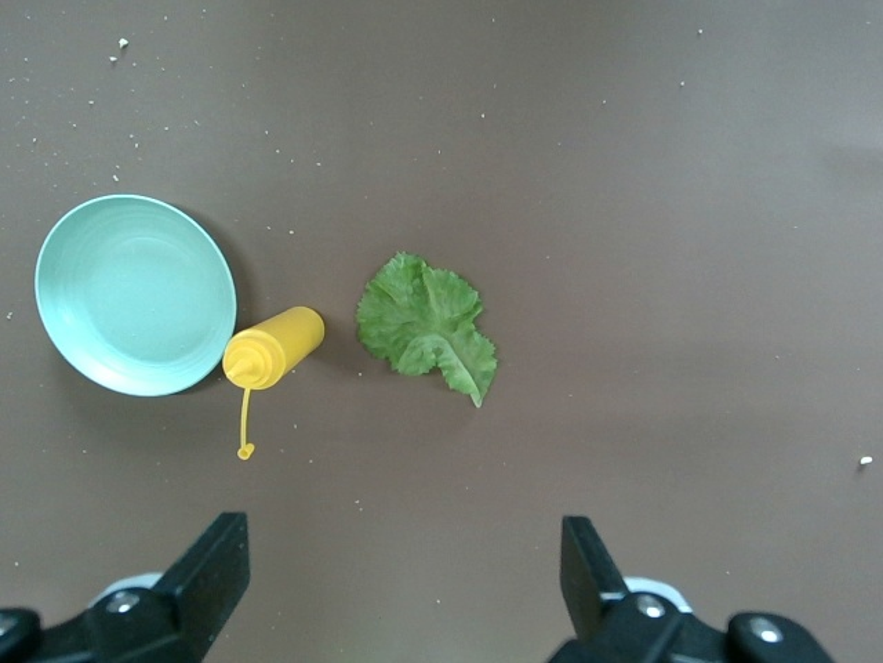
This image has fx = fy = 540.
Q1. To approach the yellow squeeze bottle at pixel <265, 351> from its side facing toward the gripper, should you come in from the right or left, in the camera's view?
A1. right

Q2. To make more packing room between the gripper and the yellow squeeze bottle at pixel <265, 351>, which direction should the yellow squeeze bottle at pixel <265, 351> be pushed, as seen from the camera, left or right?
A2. left

